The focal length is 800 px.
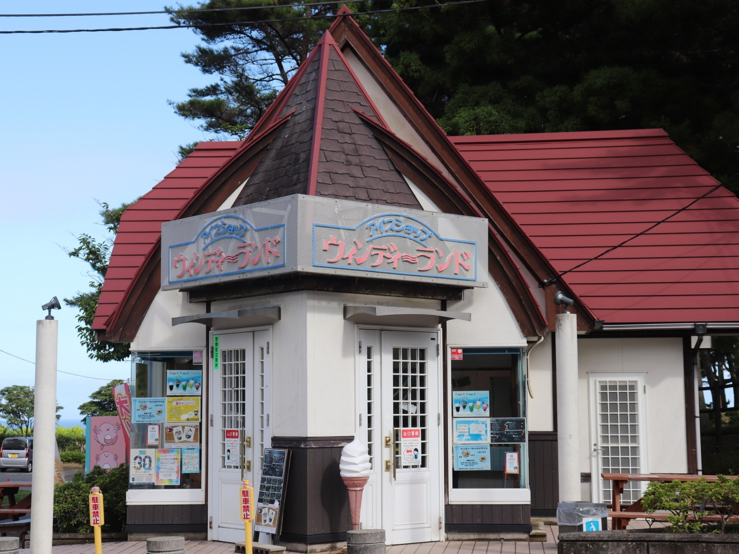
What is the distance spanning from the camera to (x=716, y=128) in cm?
1789

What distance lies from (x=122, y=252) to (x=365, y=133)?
16.5 feet

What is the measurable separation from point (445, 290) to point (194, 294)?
3544 mm

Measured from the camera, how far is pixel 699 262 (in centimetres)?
1321

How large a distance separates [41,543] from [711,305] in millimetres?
10042

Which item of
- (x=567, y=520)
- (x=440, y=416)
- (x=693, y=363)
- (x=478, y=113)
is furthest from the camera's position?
(x=478, y=113)

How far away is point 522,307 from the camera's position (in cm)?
1147

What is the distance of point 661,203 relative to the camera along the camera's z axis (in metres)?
14.0

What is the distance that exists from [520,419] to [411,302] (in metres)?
2.32

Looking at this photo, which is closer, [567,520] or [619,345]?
[567,520]

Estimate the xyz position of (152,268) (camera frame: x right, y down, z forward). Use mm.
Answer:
(-3192, -126, 11834)

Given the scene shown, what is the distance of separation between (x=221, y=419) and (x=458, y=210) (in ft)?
14.5

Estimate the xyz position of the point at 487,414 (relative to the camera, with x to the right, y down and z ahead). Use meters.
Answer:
(1.67, 1.95, 11.33)

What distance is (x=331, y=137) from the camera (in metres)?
10.8

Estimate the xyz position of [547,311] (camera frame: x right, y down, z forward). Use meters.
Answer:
(2.70, 0.52, 12.09)

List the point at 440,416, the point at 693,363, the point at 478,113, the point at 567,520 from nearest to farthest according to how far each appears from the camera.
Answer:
1. the point at 567,520
2. the point at 440,416
3. the point at 693,363
4. the point at 478,113

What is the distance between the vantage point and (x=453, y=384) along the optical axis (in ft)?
37.4

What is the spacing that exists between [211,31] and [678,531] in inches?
1056

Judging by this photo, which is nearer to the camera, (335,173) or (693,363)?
(335,173)

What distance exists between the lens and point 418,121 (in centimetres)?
1272

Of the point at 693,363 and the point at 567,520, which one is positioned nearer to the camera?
the point at 567,520

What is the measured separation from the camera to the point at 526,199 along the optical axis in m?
14.6

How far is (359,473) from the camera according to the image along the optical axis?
948cm
